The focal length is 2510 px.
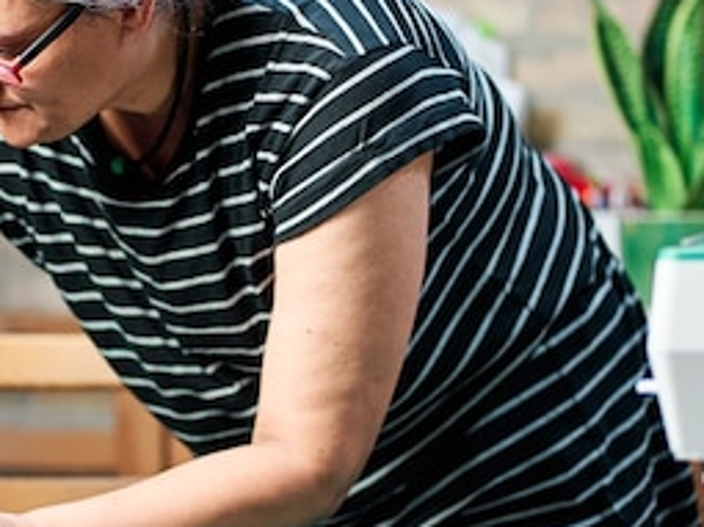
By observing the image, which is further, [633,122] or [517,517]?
[633,122]

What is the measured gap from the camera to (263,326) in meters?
2.09

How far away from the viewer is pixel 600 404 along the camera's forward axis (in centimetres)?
226

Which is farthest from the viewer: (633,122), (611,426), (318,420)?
(633,122)

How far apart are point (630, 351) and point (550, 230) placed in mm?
149

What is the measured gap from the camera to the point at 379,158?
75.8 inches

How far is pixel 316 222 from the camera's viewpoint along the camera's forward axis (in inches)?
75.5

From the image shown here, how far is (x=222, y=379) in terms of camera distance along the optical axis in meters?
2.17

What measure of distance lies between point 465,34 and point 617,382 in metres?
2.16

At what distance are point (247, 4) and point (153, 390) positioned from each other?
1.29 ft

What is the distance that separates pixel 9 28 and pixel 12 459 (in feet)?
9.11

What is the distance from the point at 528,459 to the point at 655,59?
2.05 m

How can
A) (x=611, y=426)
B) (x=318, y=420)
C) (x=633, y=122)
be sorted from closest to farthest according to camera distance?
(x=318, y=420)
(x=611, y=426)
(x=633, y=122)

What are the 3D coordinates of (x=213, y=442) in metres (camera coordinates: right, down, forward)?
(-0.12, 0.16, 2.26)

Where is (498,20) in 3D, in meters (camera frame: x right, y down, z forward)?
(0.26, -0.43, 4.44)

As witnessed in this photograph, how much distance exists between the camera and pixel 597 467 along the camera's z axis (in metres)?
2.24

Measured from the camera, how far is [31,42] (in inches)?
75.5

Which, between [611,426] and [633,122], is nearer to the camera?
[611,426]

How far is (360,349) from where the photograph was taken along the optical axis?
190 centimetres

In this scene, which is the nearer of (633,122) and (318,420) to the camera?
(318,420)

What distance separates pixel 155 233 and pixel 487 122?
30 cm

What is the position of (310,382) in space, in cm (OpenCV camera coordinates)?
(-3, 9, 190)

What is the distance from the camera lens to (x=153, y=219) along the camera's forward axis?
6.83ft
